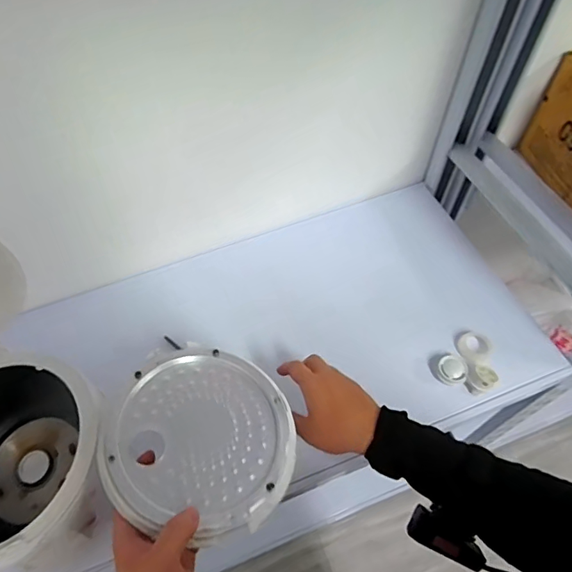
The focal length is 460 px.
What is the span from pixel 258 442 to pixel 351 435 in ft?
0.331

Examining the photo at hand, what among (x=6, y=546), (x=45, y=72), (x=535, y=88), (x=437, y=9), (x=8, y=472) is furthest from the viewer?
(x=535, y=88)

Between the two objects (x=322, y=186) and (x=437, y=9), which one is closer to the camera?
(x=437, y=9)

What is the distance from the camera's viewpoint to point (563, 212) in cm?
70.9

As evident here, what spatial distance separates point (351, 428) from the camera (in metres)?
0.510

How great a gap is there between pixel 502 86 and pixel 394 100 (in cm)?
16.5

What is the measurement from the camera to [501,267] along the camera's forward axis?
142.7cm

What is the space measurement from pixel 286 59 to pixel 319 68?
0.196 feet

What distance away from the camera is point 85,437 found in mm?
461

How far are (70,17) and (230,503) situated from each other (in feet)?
2.524

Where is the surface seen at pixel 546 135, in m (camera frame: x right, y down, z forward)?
(0.481, -0.281, 0.859)

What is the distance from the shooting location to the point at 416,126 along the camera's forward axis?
79.9 cm

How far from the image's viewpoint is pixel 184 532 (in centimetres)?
40.9

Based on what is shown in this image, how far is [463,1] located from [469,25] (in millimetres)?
34

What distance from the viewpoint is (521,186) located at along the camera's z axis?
29.48 inches

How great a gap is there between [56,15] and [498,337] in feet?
2.913

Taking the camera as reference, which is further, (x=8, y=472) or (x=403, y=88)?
(x=403, y=88)

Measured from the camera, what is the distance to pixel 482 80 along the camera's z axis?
705 mm

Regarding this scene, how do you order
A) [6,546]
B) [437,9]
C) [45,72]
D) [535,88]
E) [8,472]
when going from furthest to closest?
[535,88] → [45,72] → [437,9] → [8,472] → [6,546]

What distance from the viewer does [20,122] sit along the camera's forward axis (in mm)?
754

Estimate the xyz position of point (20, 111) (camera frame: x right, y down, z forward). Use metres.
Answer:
(-0.459, -0.303, 0.748)

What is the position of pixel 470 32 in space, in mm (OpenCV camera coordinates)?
(265, -366, 652)
